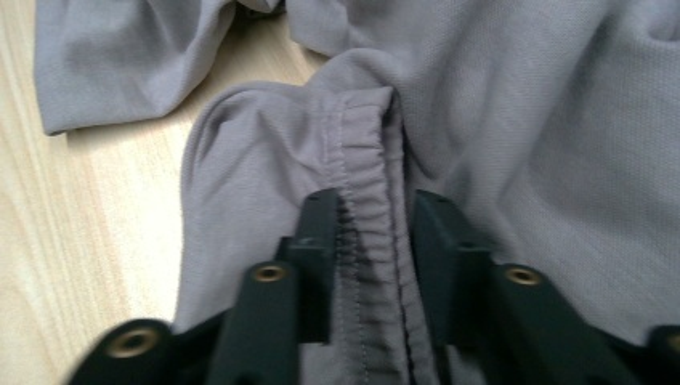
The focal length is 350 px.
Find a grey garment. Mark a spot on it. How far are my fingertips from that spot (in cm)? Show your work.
Where the fingertips would meet: at (366, 219), depth ≈ 11.2 cm
Grey garment: at (125, 52), depth ≈ 13.7 cm
Forward = object depth − fingertip depth = 13.7 − 11.2 = 2.5 cm
Right of the fingertips ≈ -9.3 cm
Down from the fingertips ≈ -6.4 cm
Distance = √(forward² + right² + down²) = √(2.5² + (-9.3)² + (-6.4)²) = 11.6 cm
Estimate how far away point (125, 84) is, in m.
0.137
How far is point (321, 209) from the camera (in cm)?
8.9
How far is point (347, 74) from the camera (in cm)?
12.2
